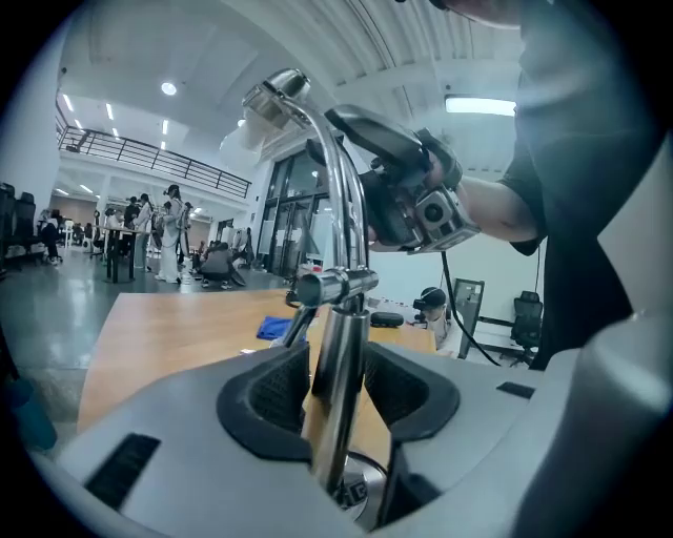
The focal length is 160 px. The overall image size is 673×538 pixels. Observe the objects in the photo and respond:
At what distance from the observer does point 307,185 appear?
4528 mm

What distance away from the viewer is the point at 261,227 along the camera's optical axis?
220.05 inches

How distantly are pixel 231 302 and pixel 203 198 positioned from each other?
590.8 centimetres

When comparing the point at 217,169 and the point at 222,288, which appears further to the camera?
the point at 217,169

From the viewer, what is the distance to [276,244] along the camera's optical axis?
5.120 meters

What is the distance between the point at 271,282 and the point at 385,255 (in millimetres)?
2649

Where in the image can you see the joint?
[335,284]

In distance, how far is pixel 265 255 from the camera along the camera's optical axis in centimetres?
537.6

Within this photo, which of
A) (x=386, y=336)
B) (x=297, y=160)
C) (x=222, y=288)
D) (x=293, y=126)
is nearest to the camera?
(x=386, y=336)

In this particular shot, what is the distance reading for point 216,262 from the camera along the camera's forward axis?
7.093 ft

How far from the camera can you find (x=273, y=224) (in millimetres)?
5192

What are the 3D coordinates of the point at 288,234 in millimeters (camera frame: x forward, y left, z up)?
(4824, 1557, 1039)

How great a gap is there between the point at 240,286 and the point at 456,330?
3.113 m

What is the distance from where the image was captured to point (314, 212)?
4.359 meters

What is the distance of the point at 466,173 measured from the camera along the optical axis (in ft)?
6.696

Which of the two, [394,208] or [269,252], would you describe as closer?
[394,208]

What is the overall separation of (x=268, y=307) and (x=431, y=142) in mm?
779

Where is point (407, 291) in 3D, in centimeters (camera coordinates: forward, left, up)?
(265.9, -122.5, -42.3)
